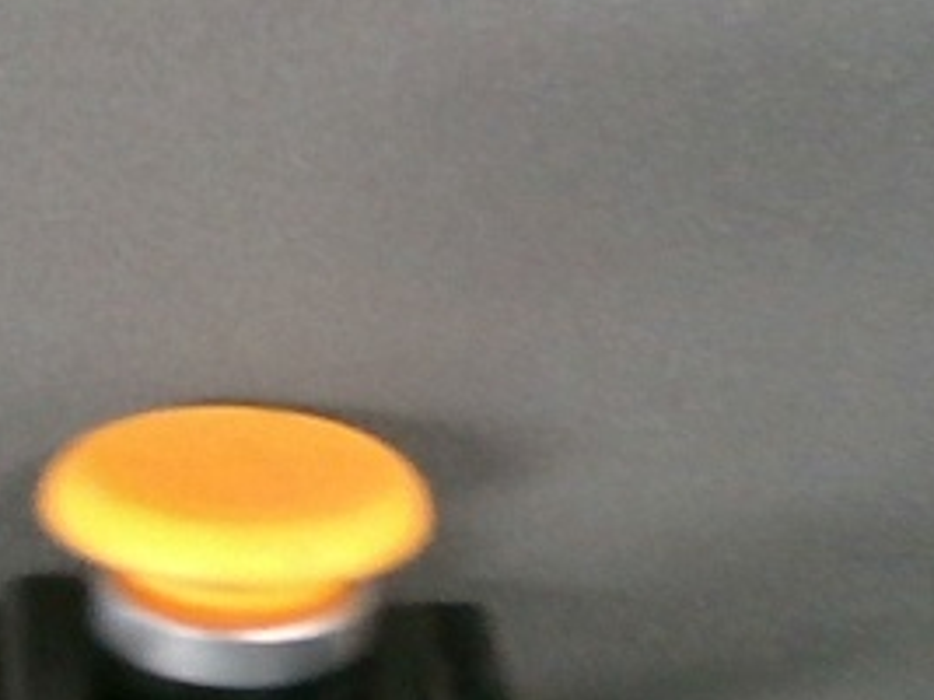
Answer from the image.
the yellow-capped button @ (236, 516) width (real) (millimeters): 39
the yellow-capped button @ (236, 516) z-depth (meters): 0.128
